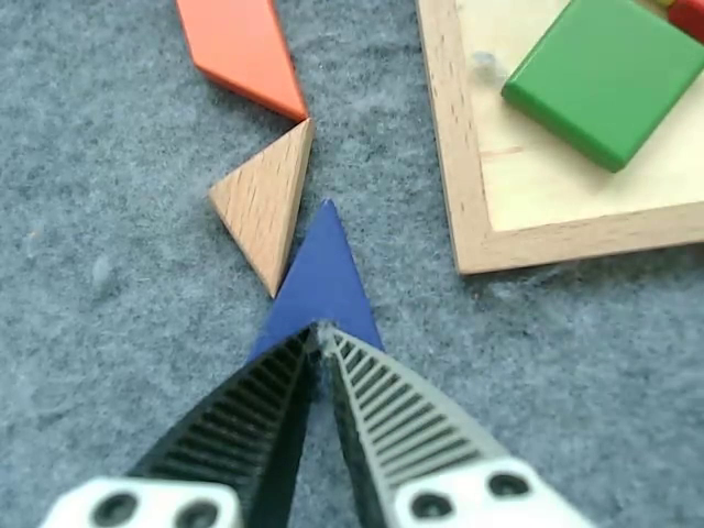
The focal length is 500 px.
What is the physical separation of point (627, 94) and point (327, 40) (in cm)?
7.9

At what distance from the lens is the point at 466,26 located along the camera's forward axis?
13.3 cm

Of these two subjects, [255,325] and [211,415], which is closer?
[211,415]

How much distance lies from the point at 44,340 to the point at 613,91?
0.168 metres

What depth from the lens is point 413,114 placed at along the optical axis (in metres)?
0.137

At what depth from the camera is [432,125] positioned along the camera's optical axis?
136mm

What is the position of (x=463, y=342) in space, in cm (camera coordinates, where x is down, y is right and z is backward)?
(2.1, 3.0, -13.1)

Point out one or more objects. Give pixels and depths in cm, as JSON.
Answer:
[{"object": "dark blue triangle", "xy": [323, 276], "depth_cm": 12.9}, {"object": "wooden triangle", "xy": [265, 208], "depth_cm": 13.1}]

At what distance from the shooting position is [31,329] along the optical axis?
147 millimetres

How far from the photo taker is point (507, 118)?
0.429 ft

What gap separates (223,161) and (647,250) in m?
0.116

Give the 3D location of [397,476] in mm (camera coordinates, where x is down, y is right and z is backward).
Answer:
(34, 7, -79)

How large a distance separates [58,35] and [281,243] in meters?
0.098

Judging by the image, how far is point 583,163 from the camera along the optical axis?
0.419 feet

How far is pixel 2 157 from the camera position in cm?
15.2

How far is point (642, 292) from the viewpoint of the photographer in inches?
4.98

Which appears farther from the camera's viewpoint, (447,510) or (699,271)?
(699,271)
